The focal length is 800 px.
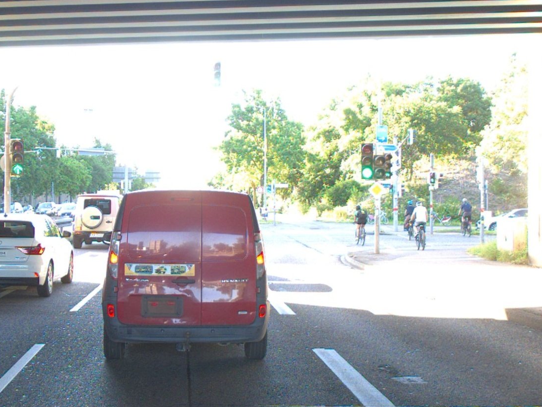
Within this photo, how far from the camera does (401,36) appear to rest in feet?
60.9

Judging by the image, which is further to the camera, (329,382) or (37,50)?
(37,50)

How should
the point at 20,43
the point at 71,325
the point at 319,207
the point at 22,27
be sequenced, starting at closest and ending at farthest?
the point at 71,325, the point at 22,27, the point at 20,43, the point at 319,207

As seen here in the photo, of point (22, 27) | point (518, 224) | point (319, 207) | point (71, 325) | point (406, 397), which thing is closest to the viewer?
point (406, 397)

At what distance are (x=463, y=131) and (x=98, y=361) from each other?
6896 centimetres

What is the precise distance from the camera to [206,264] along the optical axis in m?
7.81

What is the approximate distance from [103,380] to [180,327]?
34.8 inches

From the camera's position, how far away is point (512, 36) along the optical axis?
1865cm

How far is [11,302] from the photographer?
41.9ft

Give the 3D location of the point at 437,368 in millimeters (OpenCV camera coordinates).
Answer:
(1664, 1586, 8205)

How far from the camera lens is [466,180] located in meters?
70.7

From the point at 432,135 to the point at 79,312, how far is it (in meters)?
61.4

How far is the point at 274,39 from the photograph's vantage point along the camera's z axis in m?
18.6

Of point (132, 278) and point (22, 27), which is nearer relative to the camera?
point (132, 278)

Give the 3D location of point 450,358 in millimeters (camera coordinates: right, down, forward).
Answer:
(1939, 1604, 8834)

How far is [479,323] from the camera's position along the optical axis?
38.4 feet

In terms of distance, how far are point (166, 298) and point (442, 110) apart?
215 feet

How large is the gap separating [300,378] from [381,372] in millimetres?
859

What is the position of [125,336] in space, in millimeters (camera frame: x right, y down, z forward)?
(-1413, 1237, 7677)

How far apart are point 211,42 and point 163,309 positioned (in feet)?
39.5

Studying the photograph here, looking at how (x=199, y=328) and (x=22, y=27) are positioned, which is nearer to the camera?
(x=199, y=328)

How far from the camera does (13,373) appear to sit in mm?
7432

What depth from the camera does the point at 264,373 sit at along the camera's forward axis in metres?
7.78
